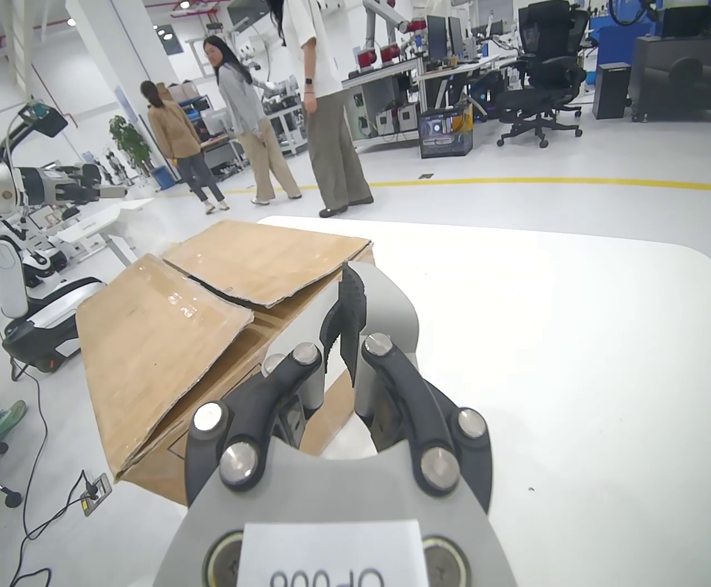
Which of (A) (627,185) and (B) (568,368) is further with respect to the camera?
(A) (627,185)

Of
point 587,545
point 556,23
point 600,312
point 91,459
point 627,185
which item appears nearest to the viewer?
point 587,545

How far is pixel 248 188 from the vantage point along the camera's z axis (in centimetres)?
364.8

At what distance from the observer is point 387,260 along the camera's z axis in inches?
19.68

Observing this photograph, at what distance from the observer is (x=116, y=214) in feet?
5.437

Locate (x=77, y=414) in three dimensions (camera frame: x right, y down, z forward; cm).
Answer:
(-133.1, 62.5, 122.3)

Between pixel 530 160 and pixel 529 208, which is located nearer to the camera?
pixel 529 208

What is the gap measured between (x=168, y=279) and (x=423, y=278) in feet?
1.149

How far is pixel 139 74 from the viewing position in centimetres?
389.1

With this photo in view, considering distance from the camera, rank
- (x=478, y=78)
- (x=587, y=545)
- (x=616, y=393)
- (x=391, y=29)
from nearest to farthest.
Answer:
(x=587, y=545) < (x=616, y=393) < (x=478, y=78) < (x=391, y=29)

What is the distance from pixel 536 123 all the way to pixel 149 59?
18.406 feet

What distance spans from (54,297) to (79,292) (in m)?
0.153

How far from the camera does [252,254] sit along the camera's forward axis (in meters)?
0.289

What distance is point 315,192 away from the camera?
9.189 ft

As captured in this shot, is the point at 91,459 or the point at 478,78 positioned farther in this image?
the point at 478,78

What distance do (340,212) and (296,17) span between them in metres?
1.199

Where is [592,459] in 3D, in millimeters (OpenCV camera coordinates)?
(203, 143, 205)

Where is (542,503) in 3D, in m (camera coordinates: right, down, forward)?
(0.152, 0.169, 0.194)

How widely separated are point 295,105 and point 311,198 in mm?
2818

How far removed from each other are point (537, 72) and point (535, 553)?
334.6cm

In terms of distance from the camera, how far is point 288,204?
2.725 meters

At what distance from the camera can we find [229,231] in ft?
1.201

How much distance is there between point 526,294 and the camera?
1.157 feet
